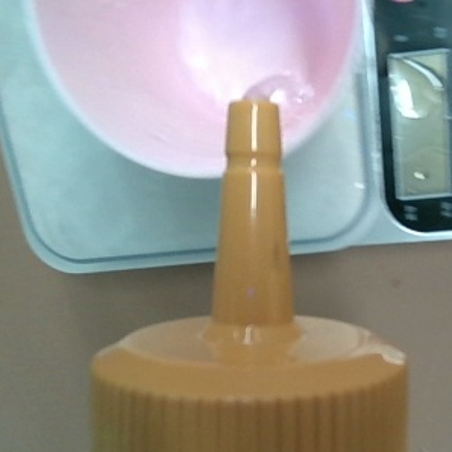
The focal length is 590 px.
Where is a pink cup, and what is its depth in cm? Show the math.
Position in the image: (158, 26)
Edges: (40, 53), (352, 53)
Span in the image = 352 - 40 = 312 px
Real span ~ 8.5 cm
Depth = focal length * real span / span in the image = 590 * 8.5 / 312 = 16.1 cm
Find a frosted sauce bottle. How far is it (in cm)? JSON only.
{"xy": [252, 420], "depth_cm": 7.5}
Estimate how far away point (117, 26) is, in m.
0.154
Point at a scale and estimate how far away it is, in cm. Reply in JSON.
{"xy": [410, 163], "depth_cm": 22.8}
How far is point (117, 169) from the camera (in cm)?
22.8
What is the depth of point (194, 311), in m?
0.287
